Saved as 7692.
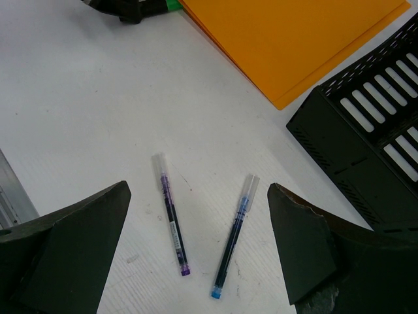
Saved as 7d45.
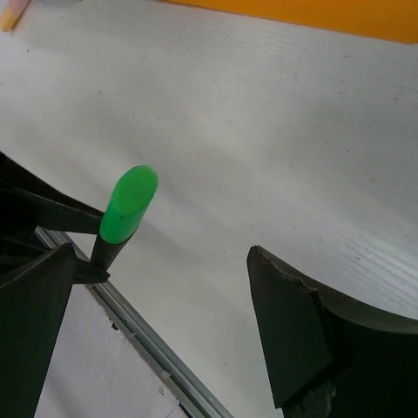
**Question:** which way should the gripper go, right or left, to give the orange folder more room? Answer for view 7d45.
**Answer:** left

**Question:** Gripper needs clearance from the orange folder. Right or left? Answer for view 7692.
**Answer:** left

